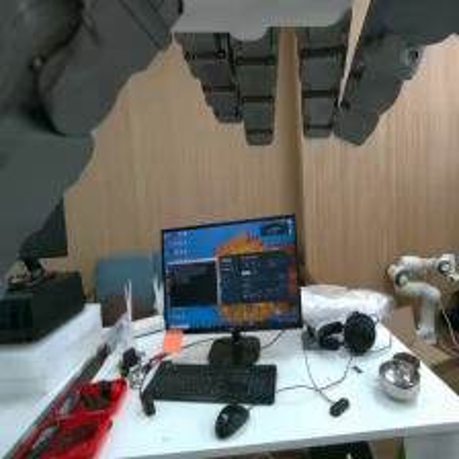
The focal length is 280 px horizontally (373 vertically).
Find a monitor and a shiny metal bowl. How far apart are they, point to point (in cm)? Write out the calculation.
Monitor: at (232, 277), depth ~ 110.3 cm
Shiny metal bowl: at (400, 382), depth ~ 79.6 cm
Difference in the image plane ~ 51.5 cm
Depth difference = 110.3 - 79.6 = 30.7 cm
Straight-line distance = sqrt(difference in the image plane**2 + depth difference**2) = sqrt(51.5**2 + 30.7**2) = 60.0 cm
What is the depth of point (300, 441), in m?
0.72
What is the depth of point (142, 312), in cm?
234.2
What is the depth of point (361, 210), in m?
2.62
